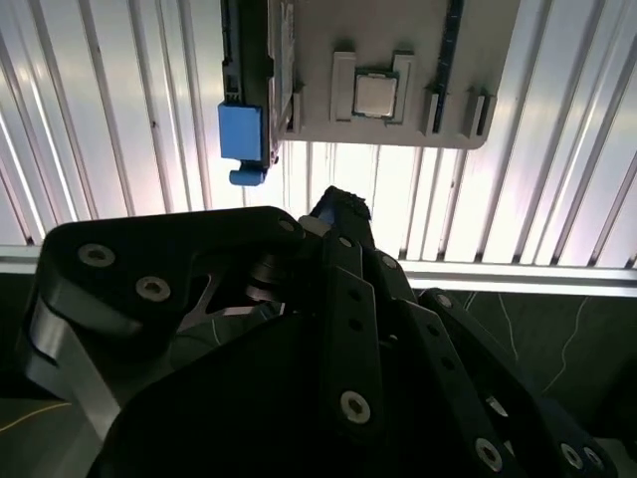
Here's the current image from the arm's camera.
For the spot at pixel <360, 99> versus the spot at pixel <275, 413>, the deeper object is the spot at pixel <360, 99>.
Of the spot at pixel <578, 279> and the spot at pixel <336, 272>, the camera is closer to the spot at pixel <336, 272>.
From where the picture was taken, the spot at pixel <453, 169> is about thirty-seven centimetres away.
In camera coordinates, the spot at pixel <603, 268> has a depth of forty-two centimetres.
From the look of it, the spot at pixel <40, 153> is thirty-seven centimetres from the camera.
distance from the spot at pixel <336, 272> to the spot at pixel <275, 413> is roughly four centimetres
The direct distance between the spot at pixel <578, 279> and the spot at pixel <40, 153> works out to fifty-six centimetres.
The 3D distance between the spot at pixel <360, 99> and the spot at pixel <453, 169> comes to eleven centimetres.
